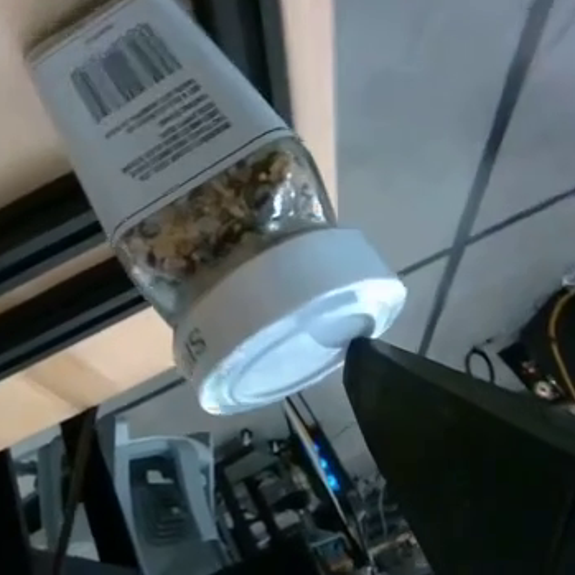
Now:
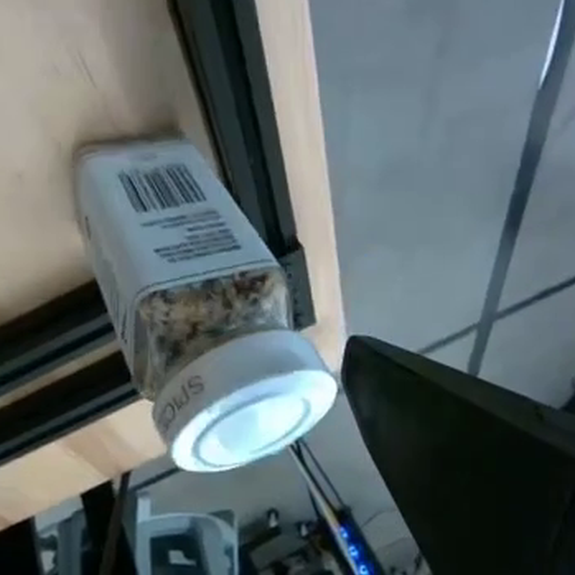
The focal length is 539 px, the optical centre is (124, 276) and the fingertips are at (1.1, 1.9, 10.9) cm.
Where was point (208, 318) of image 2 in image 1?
[203, 243]
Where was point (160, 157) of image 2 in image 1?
[118, 23]
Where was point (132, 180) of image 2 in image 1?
[88, 76]
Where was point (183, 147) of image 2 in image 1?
out of view
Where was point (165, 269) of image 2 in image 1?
[139, 192]
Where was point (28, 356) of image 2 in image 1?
out of view
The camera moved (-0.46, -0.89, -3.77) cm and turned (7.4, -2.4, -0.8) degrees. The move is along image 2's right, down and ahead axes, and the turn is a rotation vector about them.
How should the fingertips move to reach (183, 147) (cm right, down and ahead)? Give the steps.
Match in image 1: out of view, so can't triangulate
Estimated depth ≈ 18.5 cm
Right of the camera = (x - centre x) × depth / focal length = (183 - 124) × 18.5 / 539 = 2.0 cm
Down from the camera = (y - centre y) × depth / focal length = (147 - 276) × 18.5 / 539 = -4.4 cm
From the fingertips = (right, down, depth) - fingertips = (2.0, -4.4, 18.5) - (1.1, 1.9, 10.9) = (0.9, -6.3, 7.6) cm
Would the fingertips close on that exact spot? no
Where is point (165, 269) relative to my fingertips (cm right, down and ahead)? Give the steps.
Match in image 1: (139, 192)
Lens distortion: small
Without the rotation = (139, 192) rotated by (-7.4, 2.4, 0.8) degrees = (162, 263)
Parallax in y = 263 - 269 = -6 px, too small to triangulate
Estimated depth ≈ 14.9 cm
Right of the camera = (x - centre x) × depth / focal length = (165 - 124) × 14.9 / 539 = 1.1 cm
Down from the camera = (y - centre y) × depth / focal length = (269 - 276) × 14.9 / 539 = -0.2 cm
From the fingertips = (right, down, depth) - fingertips = (1.1, -0.2, 14.9) - (1.1, 1.9, 10.9) = (0.0, -2.1, 4.0) cm
Would the fingertips close on that exact spot? no
